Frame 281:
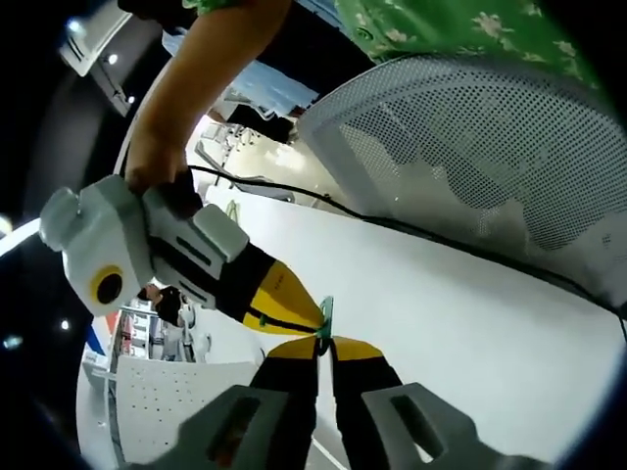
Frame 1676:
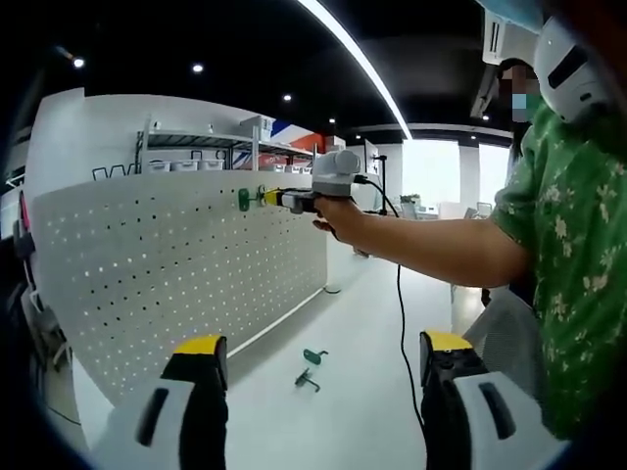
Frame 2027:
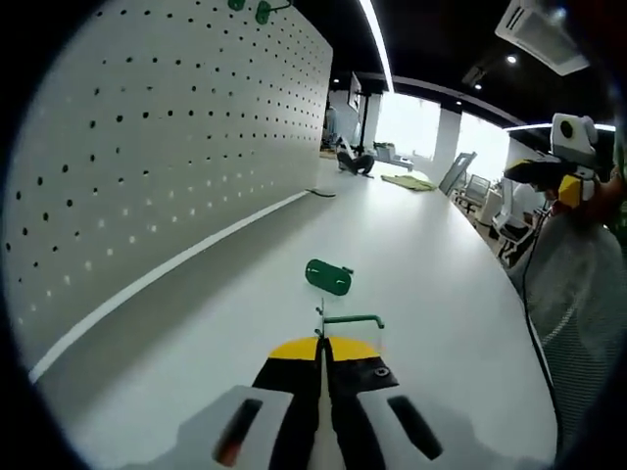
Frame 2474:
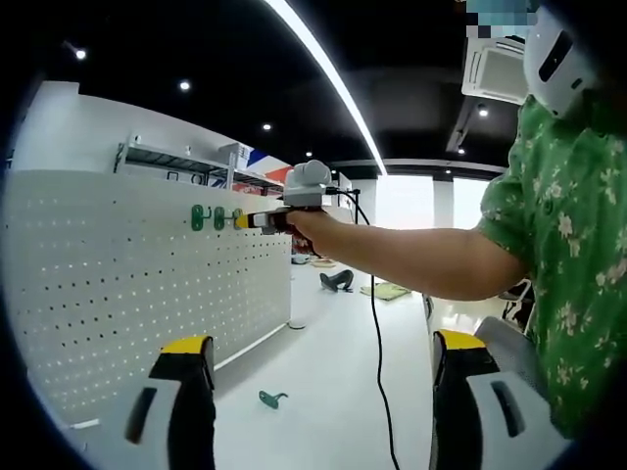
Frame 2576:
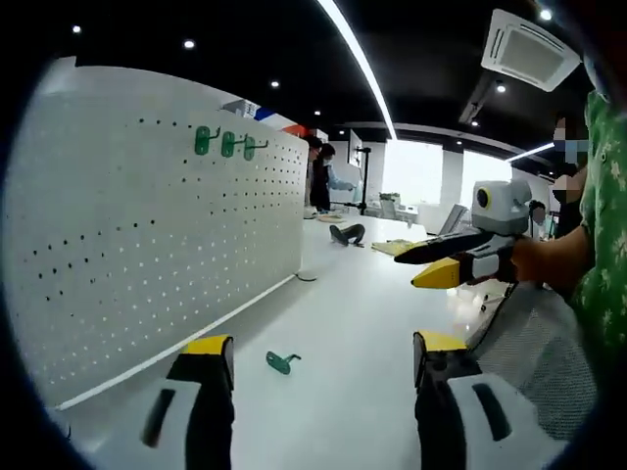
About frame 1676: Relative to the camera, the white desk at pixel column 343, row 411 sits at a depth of 247 millimetres.
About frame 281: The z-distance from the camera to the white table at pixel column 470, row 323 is 172 millimetres.
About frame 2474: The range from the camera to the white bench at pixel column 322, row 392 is 313 millimetres.
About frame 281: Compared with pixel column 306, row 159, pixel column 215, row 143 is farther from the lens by 2234 millimetres.
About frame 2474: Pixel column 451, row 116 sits 2530 millimetres from the camera.
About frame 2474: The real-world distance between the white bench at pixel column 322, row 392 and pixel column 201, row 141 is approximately 3408 millimetres.
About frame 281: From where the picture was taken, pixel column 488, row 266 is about 171 millimetres away.
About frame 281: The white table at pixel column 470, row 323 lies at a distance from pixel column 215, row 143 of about 5622 millimetres.
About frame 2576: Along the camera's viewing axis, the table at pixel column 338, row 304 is 446 millimetres out.
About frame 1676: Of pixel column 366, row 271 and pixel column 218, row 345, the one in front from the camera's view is pixel column 218, row 345.
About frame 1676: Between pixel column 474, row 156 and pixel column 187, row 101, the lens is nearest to pixel column 187, row 101.
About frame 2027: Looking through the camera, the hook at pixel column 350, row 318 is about 153 millimetres away.
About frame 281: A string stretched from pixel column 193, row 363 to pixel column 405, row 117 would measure 590 millimetres.
